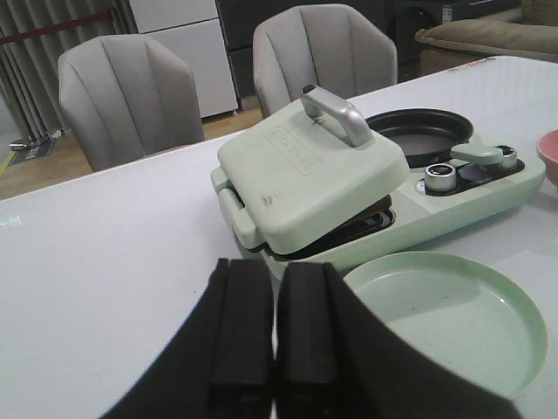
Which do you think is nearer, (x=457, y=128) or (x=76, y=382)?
(x=76, y=382)

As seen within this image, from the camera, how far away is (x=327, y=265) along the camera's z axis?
0.113 m

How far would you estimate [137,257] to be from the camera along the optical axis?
0.580 meters

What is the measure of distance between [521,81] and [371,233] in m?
0.683

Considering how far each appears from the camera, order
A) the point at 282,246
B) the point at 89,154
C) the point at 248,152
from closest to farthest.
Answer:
the point at 282,246, the point at 248,152, the point at 89,154

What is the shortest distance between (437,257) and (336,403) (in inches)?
15.74

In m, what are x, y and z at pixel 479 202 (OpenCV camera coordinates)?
(0.216, 0.014, 0.467)

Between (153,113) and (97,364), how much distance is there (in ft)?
4.520

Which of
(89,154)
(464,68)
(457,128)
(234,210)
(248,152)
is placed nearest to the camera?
(234,210)

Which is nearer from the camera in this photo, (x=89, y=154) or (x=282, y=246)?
(x=282, y=246)

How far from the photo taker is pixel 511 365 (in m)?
0.343

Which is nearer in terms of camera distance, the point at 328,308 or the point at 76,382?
the point at 328,308

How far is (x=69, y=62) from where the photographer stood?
151.4 centimetres

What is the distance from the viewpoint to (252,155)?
0.537 m

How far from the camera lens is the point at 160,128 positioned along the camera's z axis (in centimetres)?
171.5

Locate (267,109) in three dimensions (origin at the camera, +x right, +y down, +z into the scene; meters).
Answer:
(-0.039, -0.249, 1.321)

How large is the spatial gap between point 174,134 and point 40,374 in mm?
1380

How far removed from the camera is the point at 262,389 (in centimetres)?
7.4

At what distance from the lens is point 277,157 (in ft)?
1.658

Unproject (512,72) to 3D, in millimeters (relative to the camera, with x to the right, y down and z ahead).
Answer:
(525, -266, 974)

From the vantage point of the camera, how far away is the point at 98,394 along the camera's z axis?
0.394m

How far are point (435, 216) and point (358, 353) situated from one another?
16.11 inches

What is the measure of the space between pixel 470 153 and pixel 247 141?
0.274 metres
